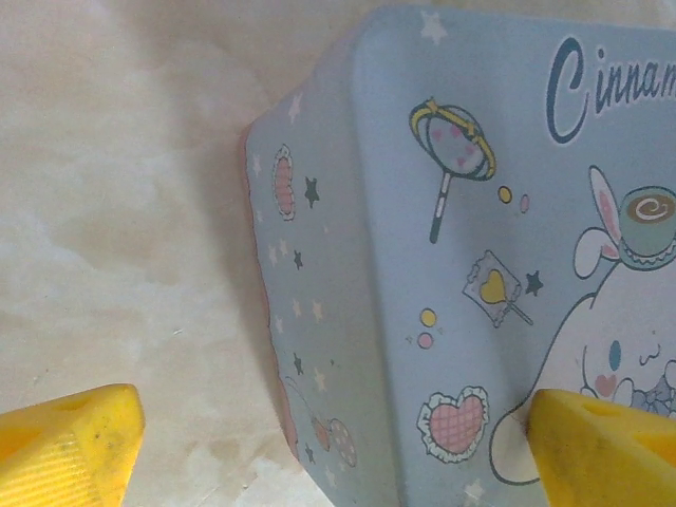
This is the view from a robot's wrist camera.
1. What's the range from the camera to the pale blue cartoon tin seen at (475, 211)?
3.2 inches.
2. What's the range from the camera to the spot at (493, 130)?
3.2 inches.
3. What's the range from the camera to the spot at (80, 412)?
3.0 inches.
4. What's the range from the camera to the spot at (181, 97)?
4.9 inches.
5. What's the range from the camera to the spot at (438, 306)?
3.1 inches.
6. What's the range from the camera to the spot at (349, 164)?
2.9 inches.
